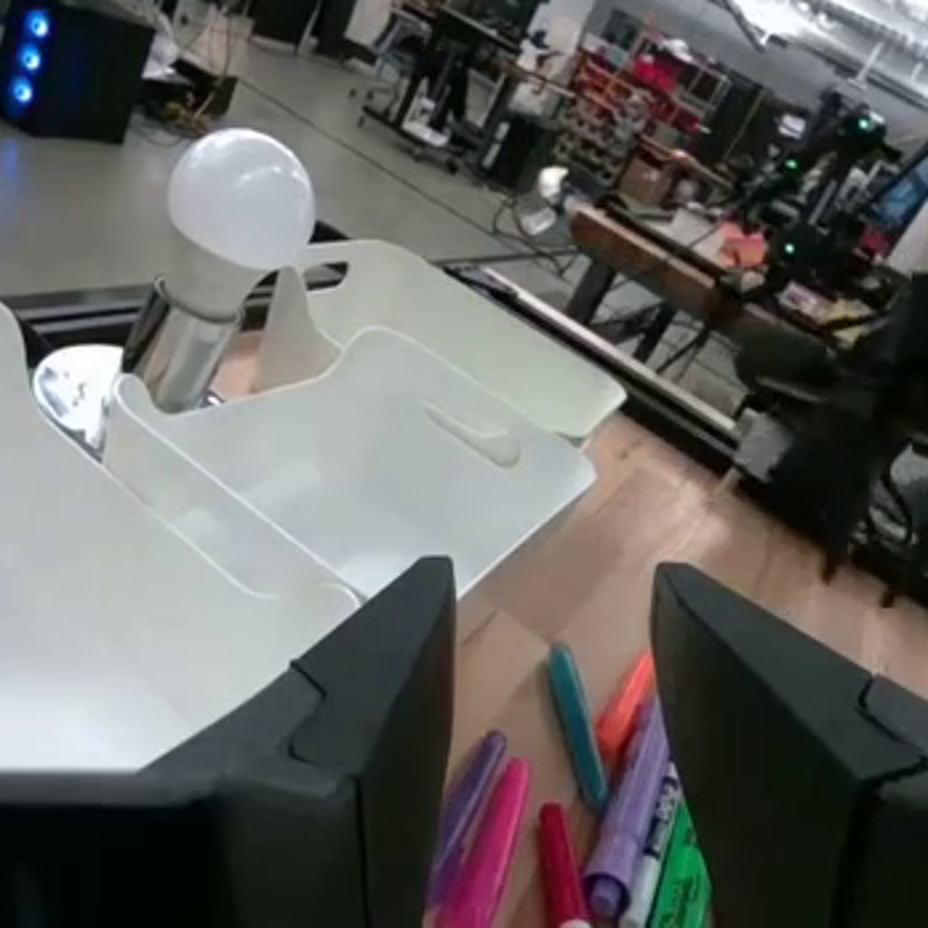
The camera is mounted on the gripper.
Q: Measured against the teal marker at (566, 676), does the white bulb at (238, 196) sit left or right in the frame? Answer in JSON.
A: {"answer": "left"}
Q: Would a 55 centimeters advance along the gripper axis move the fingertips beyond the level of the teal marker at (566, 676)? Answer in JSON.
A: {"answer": true}
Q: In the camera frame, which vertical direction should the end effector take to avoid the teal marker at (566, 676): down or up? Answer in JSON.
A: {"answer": "up"}
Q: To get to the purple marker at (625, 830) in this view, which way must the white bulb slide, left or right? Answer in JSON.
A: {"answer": "right"}
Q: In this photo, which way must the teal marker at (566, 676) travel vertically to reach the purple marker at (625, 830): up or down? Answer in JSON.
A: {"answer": "down"}
